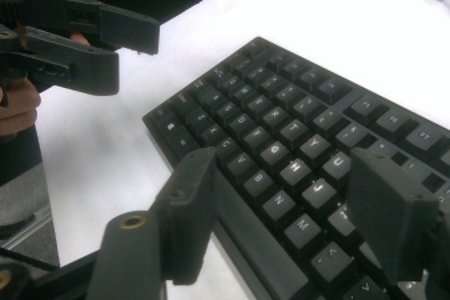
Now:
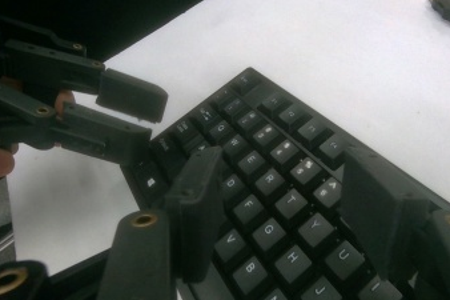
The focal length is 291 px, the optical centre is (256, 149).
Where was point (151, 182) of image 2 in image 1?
[170, 126]
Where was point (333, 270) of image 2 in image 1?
[329, 172]
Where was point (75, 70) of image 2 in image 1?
moved
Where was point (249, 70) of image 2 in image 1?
[257, 38]
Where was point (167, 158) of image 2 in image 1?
[184, 106]
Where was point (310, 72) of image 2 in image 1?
[312, 41]
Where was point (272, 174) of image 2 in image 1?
[277, 110]
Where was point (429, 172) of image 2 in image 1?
[415, 109]
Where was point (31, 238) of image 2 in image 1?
[62, 182]
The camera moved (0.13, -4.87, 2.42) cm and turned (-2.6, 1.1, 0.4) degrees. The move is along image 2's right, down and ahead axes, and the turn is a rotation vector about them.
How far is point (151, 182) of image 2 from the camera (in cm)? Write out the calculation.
In image 1: (170, 126)
Lens distortion: small
Without the rotation = (170, 126) rotated by (2.6, -1.1, -0.4) degrees = (163, 113)
Disparity in y = 113 - 182 = -69 px
Pixels from centre = 113 - 149 = -36 px
Depth = (focal length × move down - pixels from centre × move ahead) / disparity = (291 × (-4.87) - (-36) × 2.42) / (-69) = (-1417.17 - (-87.12)) / (-69) = -1330.05 / (-69) = 19.3 cm
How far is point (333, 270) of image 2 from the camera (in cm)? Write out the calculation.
In image 1: (329, 172)
Lens distortion: small
Without the rotation = (329, 172) rotated by (2.6, -1.1, -0.4) degrees = (323, 158)
Disparity in y = 158 - 270 = -112 px
Pixels from centre = 158 - 149 = 9 px
Depth = (focal length × move down - pixels from centre × move ahead) / disparity = (291 × (-4.87) - 9 × 2.42) / (-112) = (-1417.17 - 21.78) / (-112) = -1438.95 / (-112) = 12.8 cm
